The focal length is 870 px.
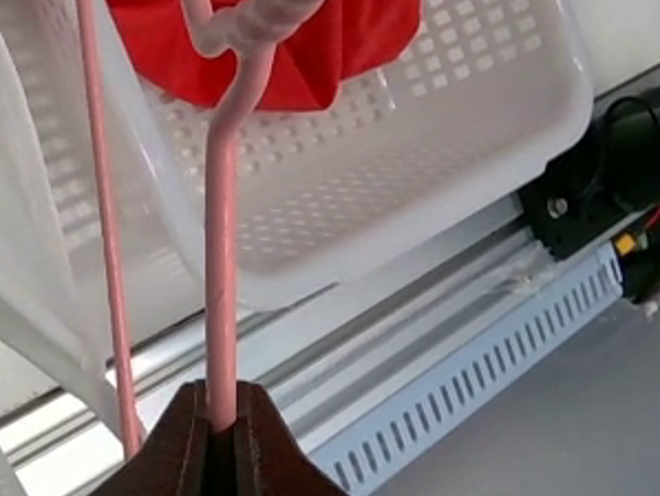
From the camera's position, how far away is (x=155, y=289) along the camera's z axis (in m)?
0.405

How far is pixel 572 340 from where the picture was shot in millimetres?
592

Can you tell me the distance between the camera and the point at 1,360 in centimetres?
35.5

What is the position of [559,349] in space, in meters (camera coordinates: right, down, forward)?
(0.149, 0.067, 0.583)

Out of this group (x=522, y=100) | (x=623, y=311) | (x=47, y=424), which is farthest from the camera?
(x=623, y=311)

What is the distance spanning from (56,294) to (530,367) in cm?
38.2

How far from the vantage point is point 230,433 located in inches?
4.39

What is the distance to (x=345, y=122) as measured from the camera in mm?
491

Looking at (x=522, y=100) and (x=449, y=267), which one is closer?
(x=522, y=100)

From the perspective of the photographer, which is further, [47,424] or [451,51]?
[451,51]

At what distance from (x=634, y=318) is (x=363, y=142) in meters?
0.269

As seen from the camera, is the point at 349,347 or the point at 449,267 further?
the point at 449,267

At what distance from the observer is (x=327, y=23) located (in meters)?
0.430

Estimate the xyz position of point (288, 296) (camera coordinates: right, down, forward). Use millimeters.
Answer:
(-16, 18, 323)

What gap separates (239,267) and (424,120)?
208 mm

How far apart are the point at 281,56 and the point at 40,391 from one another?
0.649 ft

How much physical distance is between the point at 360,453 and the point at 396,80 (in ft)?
0.685

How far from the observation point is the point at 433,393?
0.505 metres

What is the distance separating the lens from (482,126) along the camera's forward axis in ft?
1.513

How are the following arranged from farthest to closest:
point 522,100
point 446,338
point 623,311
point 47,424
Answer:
point 623,311, point 446,338, point 522,100, point 47,424

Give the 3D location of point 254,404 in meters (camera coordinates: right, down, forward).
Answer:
(-0.011, 0.023, 0.125)

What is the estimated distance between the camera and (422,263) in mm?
514

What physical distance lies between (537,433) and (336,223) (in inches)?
10.24
